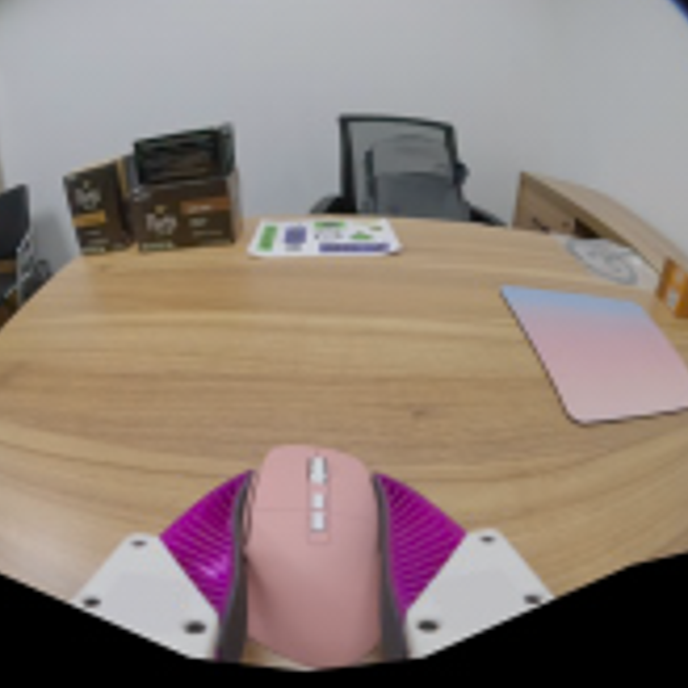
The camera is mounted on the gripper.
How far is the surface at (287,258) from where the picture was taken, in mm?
452 millimetres

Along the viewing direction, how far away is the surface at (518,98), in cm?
129.7 centimetres

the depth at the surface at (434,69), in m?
1.249 metres

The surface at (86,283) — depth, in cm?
40.6 centimetres

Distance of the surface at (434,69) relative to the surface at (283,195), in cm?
94.4 centimetres

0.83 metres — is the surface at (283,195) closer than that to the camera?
no

